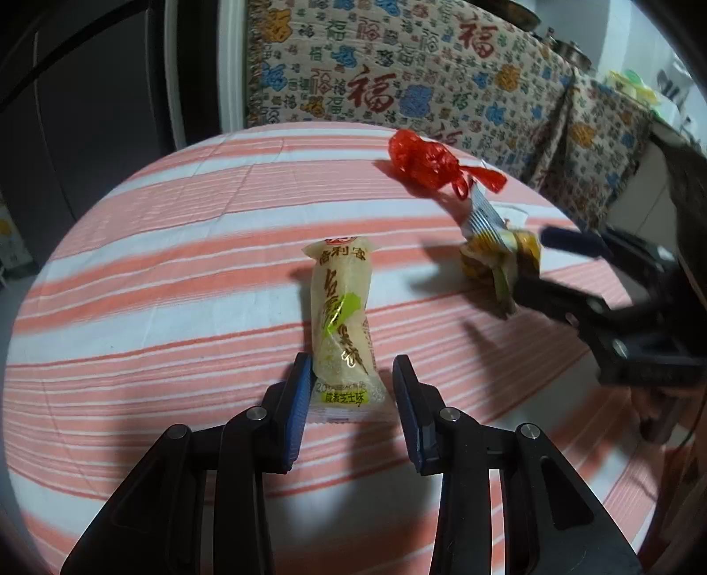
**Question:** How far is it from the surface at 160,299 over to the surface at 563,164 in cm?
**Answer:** 104.1

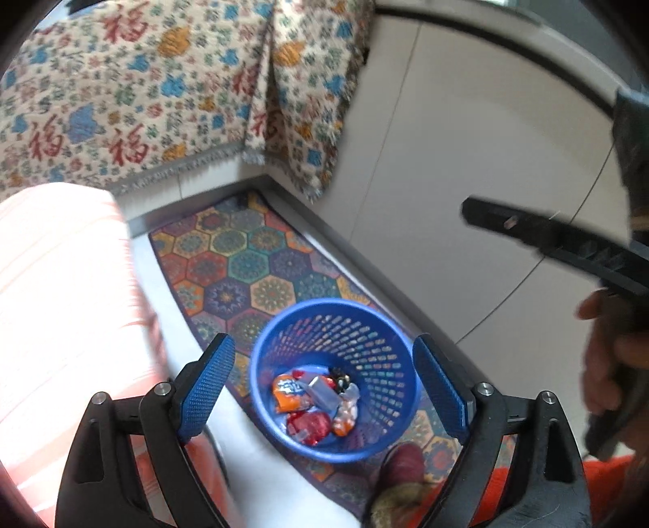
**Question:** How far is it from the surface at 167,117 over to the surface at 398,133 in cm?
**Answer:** 59.8

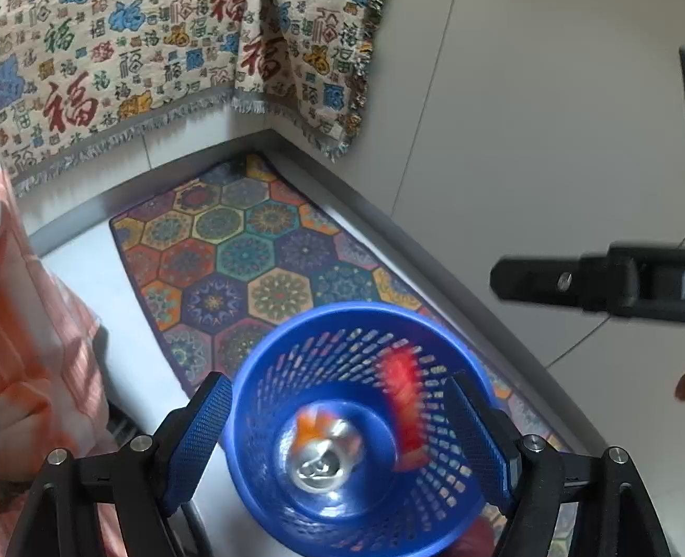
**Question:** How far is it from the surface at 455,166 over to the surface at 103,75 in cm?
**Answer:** 68.0

